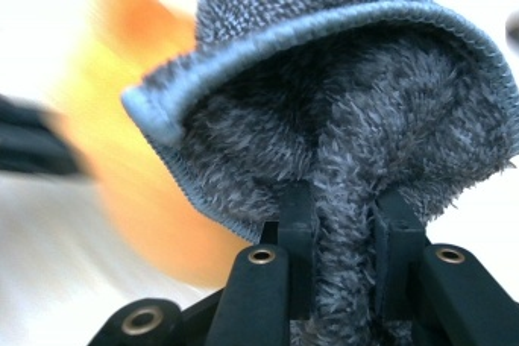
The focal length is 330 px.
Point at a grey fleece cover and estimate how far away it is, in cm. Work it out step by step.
Position in the image: (351, 94)
Edges: (234, 229), (500, 53)
Span in the image = √((500 − 234)² + (229 − 53)²) = 319 px
Physical span ≈ 8.3 cm
Distance from the camera = focal length × physical span / span in the image = 330 × 8.3 / 319 = 8.6 cm
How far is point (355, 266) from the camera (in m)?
0.08
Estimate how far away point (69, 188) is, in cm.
24.1
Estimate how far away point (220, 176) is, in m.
0.09
